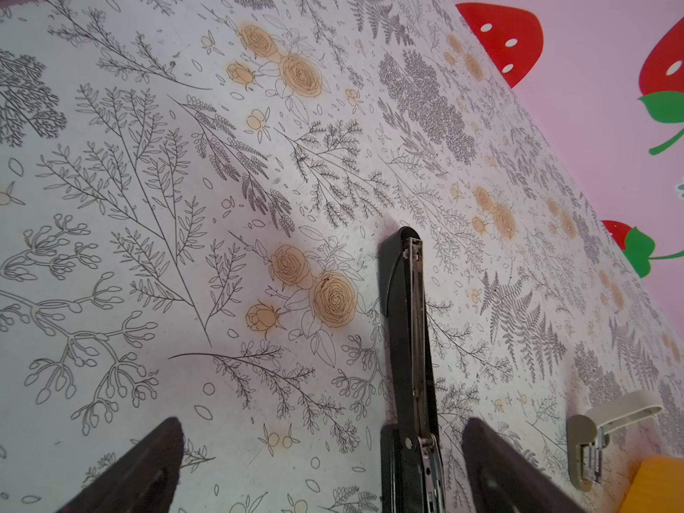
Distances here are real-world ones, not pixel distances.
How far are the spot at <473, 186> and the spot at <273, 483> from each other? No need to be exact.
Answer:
roughly 0.34 m
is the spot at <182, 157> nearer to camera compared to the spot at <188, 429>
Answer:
no
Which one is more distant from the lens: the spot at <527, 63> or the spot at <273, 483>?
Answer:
Looks like the spot at <527, 63>.
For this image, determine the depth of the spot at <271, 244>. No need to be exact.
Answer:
I'd estimate 0.20 m.
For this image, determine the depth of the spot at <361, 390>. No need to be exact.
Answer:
I'd say 0.20 m.
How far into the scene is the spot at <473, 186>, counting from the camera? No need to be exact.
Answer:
Looks like 0.35 m.
